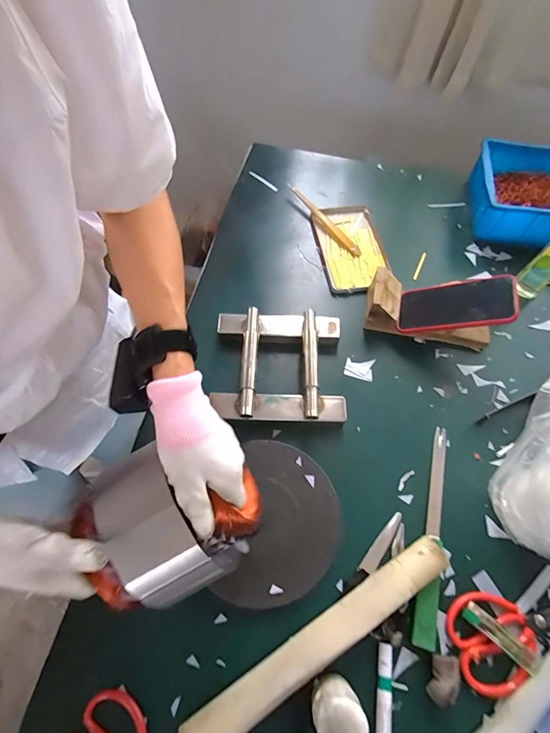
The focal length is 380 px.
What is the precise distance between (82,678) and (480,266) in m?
0.846

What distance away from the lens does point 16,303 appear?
0.824 ft

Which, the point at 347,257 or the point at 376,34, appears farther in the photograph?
the point at 376,34

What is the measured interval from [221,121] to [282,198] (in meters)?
0.515

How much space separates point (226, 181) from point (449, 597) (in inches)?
45.26

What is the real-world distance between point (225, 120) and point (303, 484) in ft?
3.502

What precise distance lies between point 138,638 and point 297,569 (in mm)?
199

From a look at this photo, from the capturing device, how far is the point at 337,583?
0.460 m

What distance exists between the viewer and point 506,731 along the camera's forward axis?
1.275ft

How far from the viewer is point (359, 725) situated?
1.130 ft

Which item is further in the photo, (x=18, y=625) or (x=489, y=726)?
(x=18, y=625)

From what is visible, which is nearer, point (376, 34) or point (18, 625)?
point (376, 34)

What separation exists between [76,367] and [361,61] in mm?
1103

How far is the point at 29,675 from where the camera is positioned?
100.0 centimetres

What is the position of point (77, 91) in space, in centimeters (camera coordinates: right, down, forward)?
(-10.9, -15.1, 20.7)

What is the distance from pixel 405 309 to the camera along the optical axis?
629mm

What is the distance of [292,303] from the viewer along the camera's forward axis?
63.6 cm

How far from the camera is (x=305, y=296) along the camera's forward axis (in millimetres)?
650

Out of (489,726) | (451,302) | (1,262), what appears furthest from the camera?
(451,302)

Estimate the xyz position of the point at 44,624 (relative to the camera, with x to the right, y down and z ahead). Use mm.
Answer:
(-645, 723, 1050)

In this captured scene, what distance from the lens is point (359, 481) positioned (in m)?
0.519

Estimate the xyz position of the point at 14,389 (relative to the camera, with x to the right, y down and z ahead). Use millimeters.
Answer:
(-225, 20, 324)

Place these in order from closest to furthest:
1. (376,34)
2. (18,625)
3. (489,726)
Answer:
(489,726) → (376,34) → (18,625)
